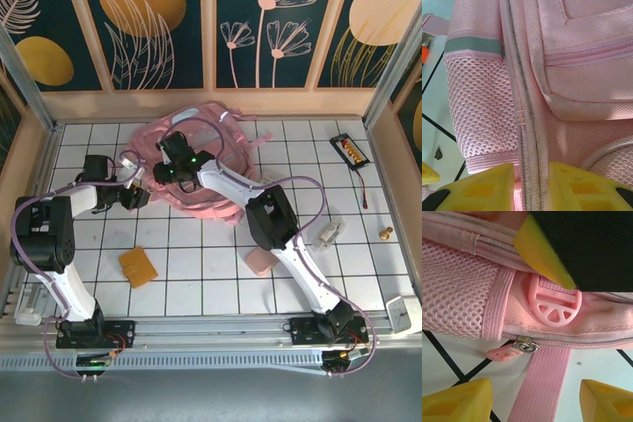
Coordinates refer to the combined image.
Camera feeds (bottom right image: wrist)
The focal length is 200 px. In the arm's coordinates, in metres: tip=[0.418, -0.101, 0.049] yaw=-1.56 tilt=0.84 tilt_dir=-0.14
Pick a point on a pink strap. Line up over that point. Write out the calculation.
Pink strap: pixel (544, 386)
Where the gripper would land: (528, 390)
Offset right in the picture: about 0.011 m
Offset up in the picture: about 0.003 m
Picture right, in the arm's axes = (cos(yaw), sin(yaw)) = (cos(-1.56), sin(-1.56)) = (0.011, -1.000)
Picture up, in the arm's axes = (-sin(yaw), cos(yaw)) = (1.000, 0.011)
Move = offset right * picture right + offset up * picture up = 0.011 * (0.011, -1.000) + 0.003 * (1.000, 0.011) = (0.003, -0.011) m
New position = tip + move = (0.418, -0.101) + (0.003, -0.011) = (0.421, -0.112) m
Distance to move = sqrt(0.003^2 + (-0.011)^2) = 0.011 m
Lined up to begin with (within 0.02 m)? 0.011 < 0.02, so yes
